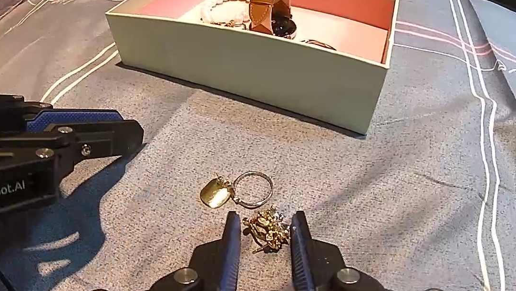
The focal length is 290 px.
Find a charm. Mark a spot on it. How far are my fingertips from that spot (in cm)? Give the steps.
Where the fingertips would meet: pixel (265, 226), depth ≈ 12.9 cm
Charm: pixel (268, 229), depth ≈ 12.1 cm
Forward = object depth − fingertip depth = 12.1 − 12.9 = -0.8 cm
Right of the fingertips ≈ 0.1 cm
Down from the fingertips ≈ -0.1 cm
Distance = √(forward² + right² + down²) = √((-0.8)² + 0.1² + (-0.1)²) = 0.8 cm
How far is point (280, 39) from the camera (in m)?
0.14
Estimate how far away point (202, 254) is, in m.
0.08
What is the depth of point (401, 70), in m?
0.20
